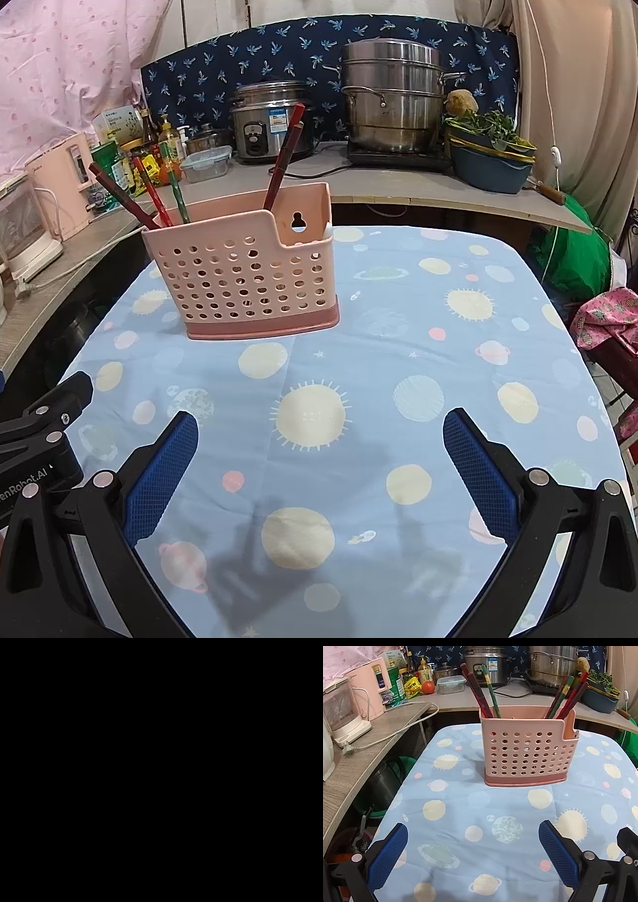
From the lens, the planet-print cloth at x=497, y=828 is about 26 cm away.
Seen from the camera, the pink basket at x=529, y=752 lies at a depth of 27 cm.
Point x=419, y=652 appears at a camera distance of 88 cm.
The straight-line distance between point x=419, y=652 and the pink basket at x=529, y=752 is 119 cm.
